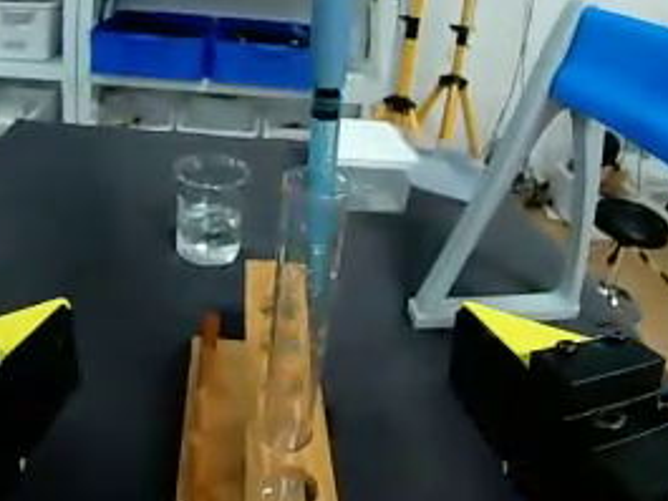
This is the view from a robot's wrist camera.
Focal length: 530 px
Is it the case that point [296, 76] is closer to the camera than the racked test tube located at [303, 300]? nope
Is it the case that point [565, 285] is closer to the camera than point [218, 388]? nope
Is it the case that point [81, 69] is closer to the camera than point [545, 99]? nope
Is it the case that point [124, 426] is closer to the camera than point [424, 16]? yep
